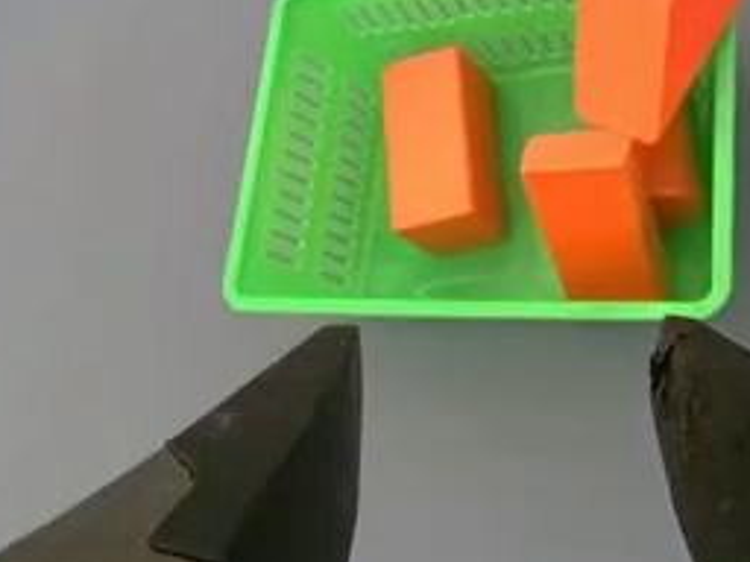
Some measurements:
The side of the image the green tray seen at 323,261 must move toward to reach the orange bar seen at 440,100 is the right.
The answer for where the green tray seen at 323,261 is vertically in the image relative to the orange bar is down.
